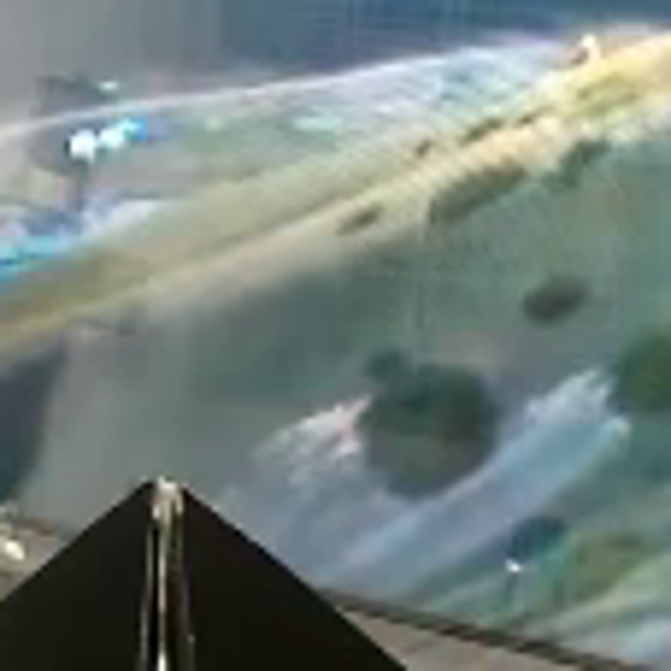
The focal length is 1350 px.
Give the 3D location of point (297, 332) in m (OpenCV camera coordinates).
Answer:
(-0.010, -0.001, 0.348)

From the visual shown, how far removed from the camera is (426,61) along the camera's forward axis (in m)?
0.34

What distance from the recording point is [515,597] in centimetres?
32.1

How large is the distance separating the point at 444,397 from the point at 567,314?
0.04 meters

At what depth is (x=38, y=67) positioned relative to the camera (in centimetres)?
38.4

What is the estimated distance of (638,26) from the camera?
314 mm

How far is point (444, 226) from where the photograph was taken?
332 millimetres

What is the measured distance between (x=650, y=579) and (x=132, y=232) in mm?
162

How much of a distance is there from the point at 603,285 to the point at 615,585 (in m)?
0.07

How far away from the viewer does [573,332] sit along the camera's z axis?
318mm

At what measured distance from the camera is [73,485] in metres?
0.38

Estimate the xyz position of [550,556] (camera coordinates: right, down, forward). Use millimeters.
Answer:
(49, 51, 318)

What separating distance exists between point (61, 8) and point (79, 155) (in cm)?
4.3

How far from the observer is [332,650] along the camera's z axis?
0.447 feet

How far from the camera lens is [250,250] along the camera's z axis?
0.35 m

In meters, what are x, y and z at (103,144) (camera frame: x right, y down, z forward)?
(-0.065, -0.054, 0.374)

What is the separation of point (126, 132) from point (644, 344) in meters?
0.15

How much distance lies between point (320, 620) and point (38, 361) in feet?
0.84
